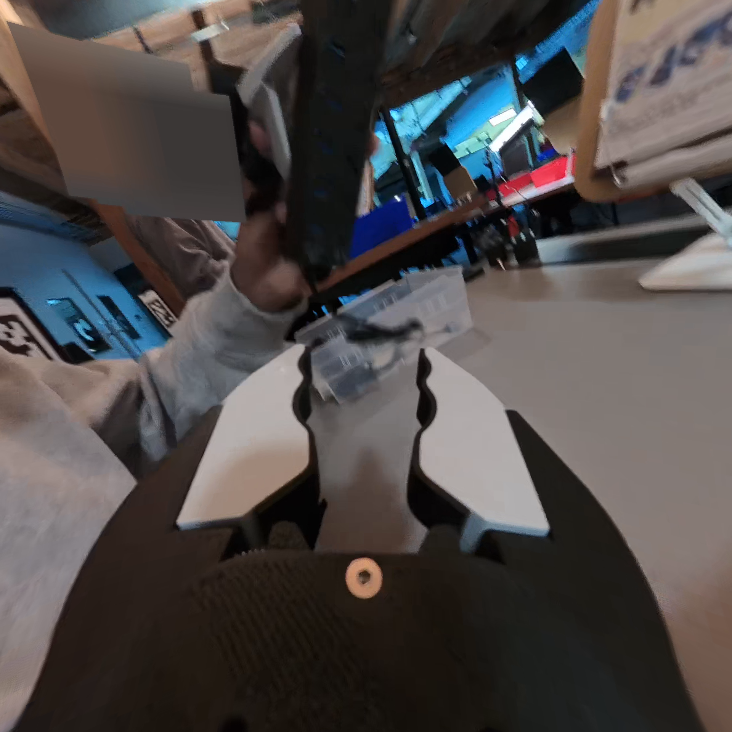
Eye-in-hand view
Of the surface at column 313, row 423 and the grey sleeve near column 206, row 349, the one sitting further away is the surface at column 313, row 423.
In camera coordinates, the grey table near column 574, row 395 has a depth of 28.7cm.
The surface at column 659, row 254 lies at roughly 45.8cm from the camera.
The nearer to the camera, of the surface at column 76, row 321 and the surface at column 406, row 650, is the surface at column 406, row 650.
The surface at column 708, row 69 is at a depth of 26.9cm.
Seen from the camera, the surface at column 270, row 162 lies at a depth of 21.2cm.
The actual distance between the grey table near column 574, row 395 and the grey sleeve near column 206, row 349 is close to 36.4cm.
